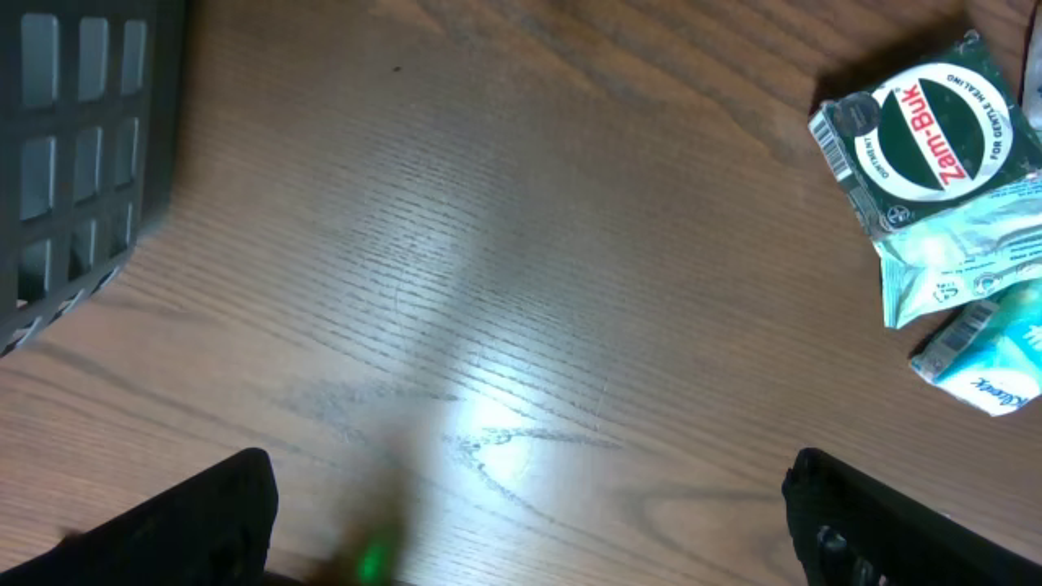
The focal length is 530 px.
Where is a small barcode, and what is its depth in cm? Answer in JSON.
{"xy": [823, 132], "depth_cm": 23.0}
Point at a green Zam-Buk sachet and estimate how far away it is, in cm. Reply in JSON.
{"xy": [928, 140], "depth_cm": 21.3}
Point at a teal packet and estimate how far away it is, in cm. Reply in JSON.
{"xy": [979, 360], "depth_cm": 25.8}
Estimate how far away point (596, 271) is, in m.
0.273
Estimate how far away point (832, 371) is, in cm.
29.4
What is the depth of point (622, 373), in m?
0.297
